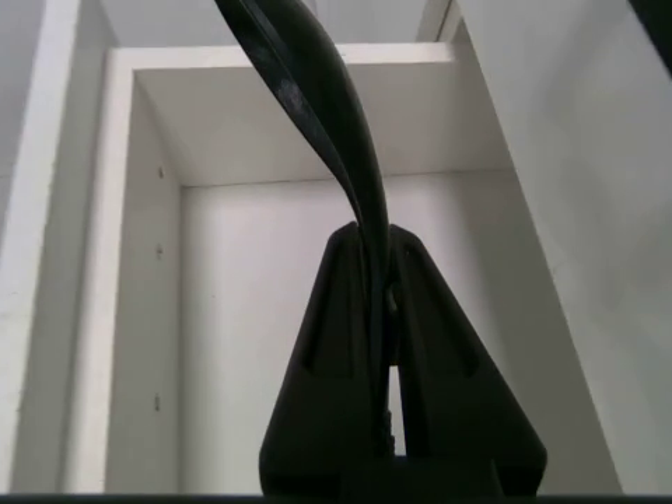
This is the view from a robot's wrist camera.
Question: How far does point [53, 354] sit from point [500, 282] (millimeters)? Digits only.
Answer: 318

Question: What distance separates point [98, 76] from the camera (millimeters)? Digits only.
Answer: 266

Question: Taking depth into account, what's the distance between point [98, 76] and point [0, 94] (millimeters)? Digits only.
Answer: 820

Question: Depth of point [392, 58] from the viewer (millimeters)? Digits only.
Answer: 298

